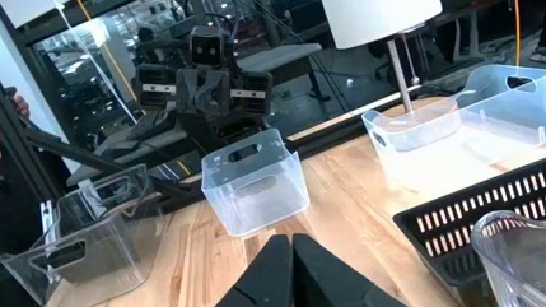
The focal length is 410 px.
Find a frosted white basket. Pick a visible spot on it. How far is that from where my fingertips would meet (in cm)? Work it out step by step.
Where the fingertips would meet: at (295, 248), depth ~ 10.9 cm
Frosted white basket: at (252, 180), depth ~ 54.4 cm
Ahead = object depth - fingertip depth = 54.4 - 10.9 = 43.5 cm
Right of the fingertips ~ -1.4 cm
Down from the fingertips ~ -1.7 cm
Straight-line distance = sqrt(ahead**2 + right**2 + down**2) = sqrt(43.5**2 + (-1.4)**2 + (-1.7)**2) = 43.6 cm
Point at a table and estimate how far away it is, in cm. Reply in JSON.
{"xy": [201, 275], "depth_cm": 51.3}
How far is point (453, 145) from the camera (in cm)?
56.2
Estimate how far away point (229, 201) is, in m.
0.554
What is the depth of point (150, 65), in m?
0.560
